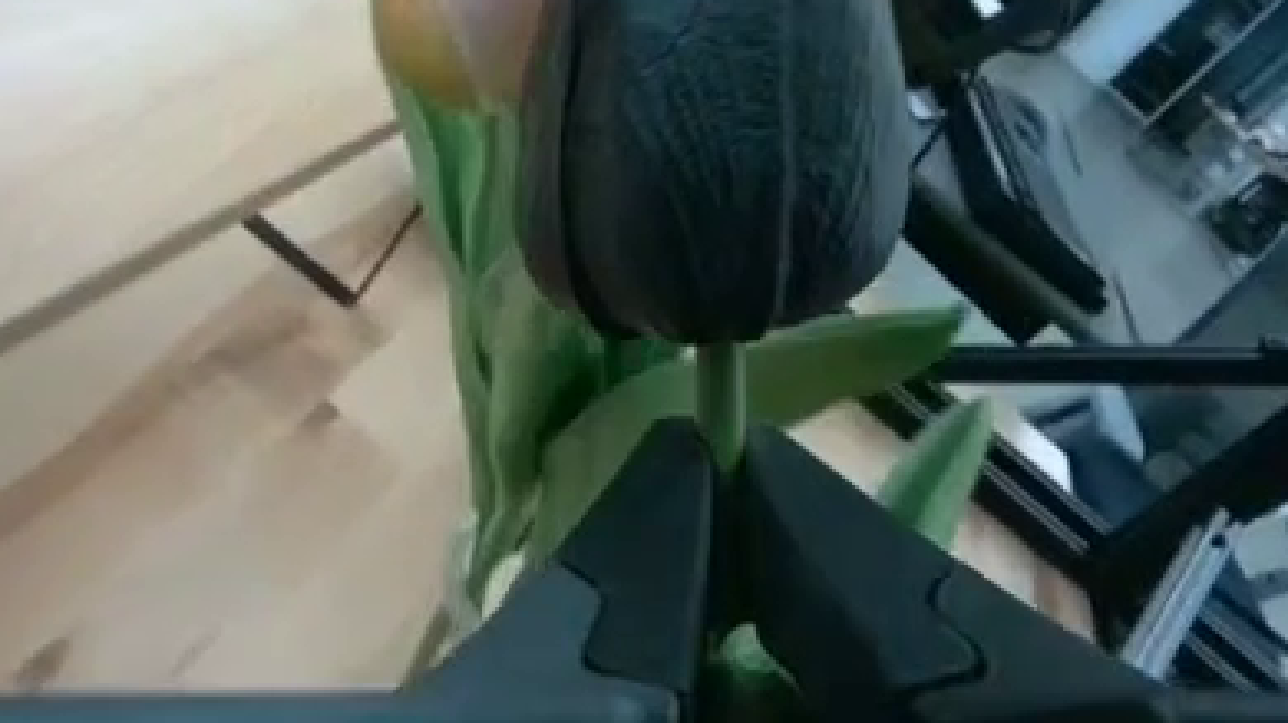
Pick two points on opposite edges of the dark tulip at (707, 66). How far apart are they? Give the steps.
True span ≈ 3.3 cm
Edges: (533, 66), (899, 66)
Span in pixels = 899 - 533 = 366 px
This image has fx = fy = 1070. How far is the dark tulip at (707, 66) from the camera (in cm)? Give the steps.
Distance = focal length × true span / span in pixels = 1070 × 3.3 / 366 = 9.6 cm
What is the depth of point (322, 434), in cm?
46.3
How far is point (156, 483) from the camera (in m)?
0.39
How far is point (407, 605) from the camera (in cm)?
42.6
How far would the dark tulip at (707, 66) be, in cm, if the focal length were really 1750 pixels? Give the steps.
Distance = focal length × true span / span in pixels = 1750 × 3.3 / 366 = 15.8 cm
